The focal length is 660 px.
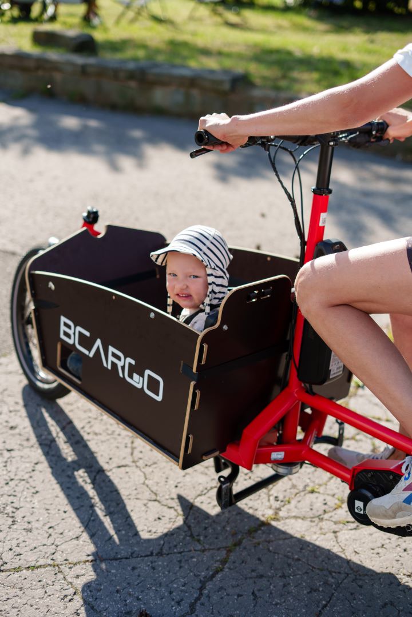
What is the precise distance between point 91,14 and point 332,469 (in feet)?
35.6

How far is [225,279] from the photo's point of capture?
2.29 meters

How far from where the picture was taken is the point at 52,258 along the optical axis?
266 cm

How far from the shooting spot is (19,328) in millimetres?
3148

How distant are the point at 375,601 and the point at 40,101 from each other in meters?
7.03

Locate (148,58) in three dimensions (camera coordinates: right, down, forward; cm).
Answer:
(-76, -331, 880)

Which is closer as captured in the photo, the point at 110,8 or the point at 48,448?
the point at 48,448

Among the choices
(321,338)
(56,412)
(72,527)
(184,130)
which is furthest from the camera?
(184,130)

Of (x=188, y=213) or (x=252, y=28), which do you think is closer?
(x=188, y=213)

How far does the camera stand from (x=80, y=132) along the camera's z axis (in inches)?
267

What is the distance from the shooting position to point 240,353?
2.12 m

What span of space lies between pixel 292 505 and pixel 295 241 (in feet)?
8.05

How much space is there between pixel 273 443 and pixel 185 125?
540 centimetres

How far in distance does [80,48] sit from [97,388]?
24.3 feet

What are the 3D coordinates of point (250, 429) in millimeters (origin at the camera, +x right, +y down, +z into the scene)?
(149, 407, 2234)

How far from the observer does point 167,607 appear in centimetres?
208

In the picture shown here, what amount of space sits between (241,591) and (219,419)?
56 centimetres

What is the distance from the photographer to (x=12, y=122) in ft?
23.0

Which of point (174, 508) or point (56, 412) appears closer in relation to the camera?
point (174, 508)

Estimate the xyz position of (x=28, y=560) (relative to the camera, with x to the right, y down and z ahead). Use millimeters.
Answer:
(-594, 842, 2221)

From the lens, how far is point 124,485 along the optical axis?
8.52ft

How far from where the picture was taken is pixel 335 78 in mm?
7988

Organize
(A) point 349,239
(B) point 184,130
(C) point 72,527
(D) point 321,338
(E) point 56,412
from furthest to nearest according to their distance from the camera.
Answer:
(B) point 184,130 → (A) point 349,239 → (E) point 56,412 → (C) point 72,527 → (D) point 321,338
